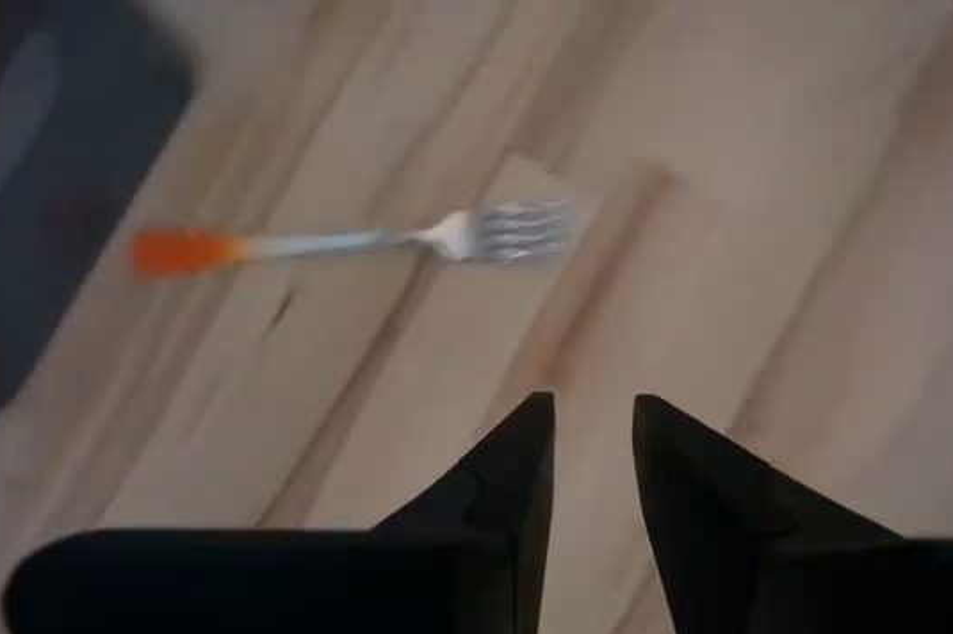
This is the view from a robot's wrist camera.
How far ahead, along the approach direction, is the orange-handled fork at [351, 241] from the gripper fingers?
roughly 13.0 cm
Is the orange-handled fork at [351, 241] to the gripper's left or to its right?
left
